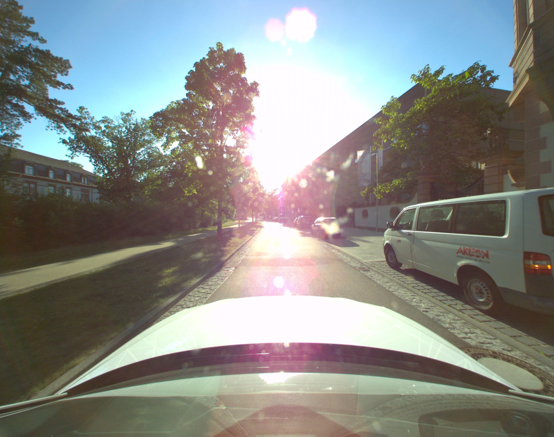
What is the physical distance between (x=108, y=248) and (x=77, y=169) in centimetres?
6718

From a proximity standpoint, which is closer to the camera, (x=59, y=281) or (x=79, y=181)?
(x=59, y=281)

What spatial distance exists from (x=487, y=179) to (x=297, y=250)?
8.93m

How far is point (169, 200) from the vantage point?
22.1 meters

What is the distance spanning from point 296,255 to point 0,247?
383 inches

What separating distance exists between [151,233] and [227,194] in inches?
245

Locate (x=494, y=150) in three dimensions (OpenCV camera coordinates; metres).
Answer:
(9.24, -2.86, 8.96)

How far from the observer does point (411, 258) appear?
534cm

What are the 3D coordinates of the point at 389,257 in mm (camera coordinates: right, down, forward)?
(3481, 1276, 6619)

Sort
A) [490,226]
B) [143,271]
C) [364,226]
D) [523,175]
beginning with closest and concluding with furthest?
1. [490,226]
2. [143,271]
3. [523,175]
4. [364,226]

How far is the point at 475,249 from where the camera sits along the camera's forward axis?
3.47 metres

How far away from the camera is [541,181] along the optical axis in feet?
20.5

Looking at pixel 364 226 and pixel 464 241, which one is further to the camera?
pixel 364 226

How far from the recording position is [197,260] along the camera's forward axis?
23.2 feet

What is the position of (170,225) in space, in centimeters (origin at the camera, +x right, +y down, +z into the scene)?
(-855, 64, 1611)

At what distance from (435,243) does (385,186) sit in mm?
12073

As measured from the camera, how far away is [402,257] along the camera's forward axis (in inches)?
227

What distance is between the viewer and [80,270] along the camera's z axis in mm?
5255

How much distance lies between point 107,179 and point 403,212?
5232 centimetres

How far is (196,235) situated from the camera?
15.1 m

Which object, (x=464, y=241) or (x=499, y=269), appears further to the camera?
(x=464, y=241)

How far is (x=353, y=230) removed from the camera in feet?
66.6

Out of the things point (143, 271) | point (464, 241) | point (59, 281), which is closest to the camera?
point (464, 241)
